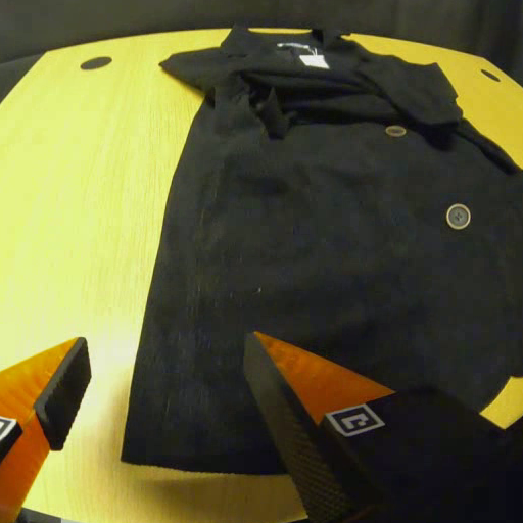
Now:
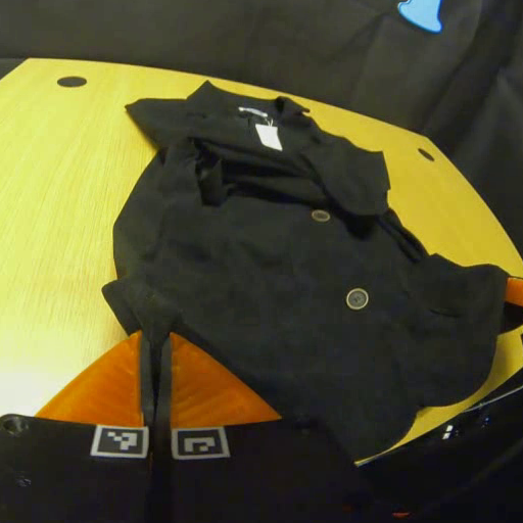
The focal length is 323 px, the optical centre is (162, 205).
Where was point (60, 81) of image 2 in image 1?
[84, 65]
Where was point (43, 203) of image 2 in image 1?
[90, 199]
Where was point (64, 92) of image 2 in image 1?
[91, 74]
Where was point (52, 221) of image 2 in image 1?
[104, 218]
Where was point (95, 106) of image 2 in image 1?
[127, 80]
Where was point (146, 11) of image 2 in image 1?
out of view
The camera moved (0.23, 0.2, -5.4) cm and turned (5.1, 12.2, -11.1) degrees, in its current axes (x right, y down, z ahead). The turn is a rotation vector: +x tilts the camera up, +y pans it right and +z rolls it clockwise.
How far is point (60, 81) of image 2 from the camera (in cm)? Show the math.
Match in image 1: (84, 65)
Lens distortion: too large to triangulate
Depth ≈ 51.3 cm
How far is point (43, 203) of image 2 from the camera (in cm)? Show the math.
Match in image 1: (90, 199)
Lens distortion: too large to triangulate
Depth ≈ 28.9 cm
